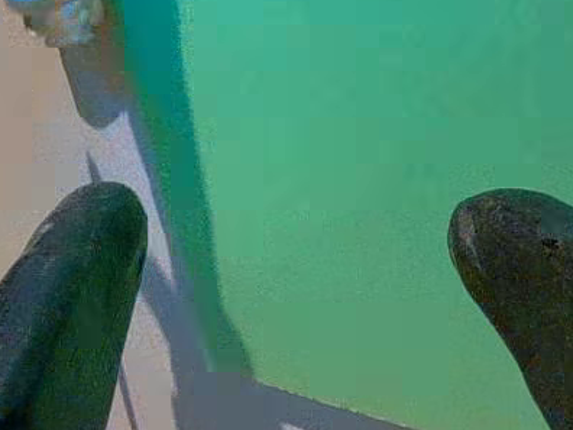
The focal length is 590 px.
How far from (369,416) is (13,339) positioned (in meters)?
0.232

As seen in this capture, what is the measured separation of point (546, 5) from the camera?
0.512 feet

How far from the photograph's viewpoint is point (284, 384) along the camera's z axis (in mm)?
297

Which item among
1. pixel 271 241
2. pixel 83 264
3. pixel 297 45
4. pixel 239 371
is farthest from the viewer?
pixel 239 371

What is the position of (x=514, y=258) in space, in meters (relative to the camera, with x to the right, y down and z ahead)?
(0.033, 0.006, 0.086)

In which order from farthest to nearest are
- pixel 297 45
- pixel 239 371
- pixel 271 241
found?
pixel 239 371, pixel 271 241, pixel 297 45

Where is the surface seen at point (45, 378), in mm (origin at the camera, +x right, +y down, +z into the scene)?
(-25, 17, 61)

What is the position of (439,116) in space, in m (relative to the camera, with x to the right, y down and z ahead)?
(0.048, -0.031, 0.186)

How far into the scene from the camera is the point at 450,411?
238 mm

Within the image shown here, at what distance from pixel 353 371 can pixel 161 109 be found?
0.468 feet

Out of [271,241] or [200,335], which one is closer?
[271,241]

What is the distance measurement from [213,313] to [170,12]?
15.1cm

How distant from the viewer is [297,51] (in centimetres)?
20.3

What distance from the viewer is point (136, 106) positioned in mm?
264

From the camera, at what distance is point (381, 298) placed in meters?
0.233

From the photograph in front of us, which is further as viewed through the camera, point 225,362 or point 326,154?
point 225,362

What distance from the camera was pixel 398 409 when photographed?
0.257m

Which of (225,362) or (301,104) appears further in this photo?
(225,362)

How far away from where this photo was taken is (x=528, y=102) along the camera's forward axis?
0.169m

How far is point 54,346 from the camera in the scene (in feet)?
0.207

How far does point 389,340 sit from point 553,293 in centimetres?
16.8

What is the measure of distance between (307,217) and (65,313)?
0.172 meters

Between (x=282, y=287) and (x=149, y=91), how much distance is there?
0.104 meters
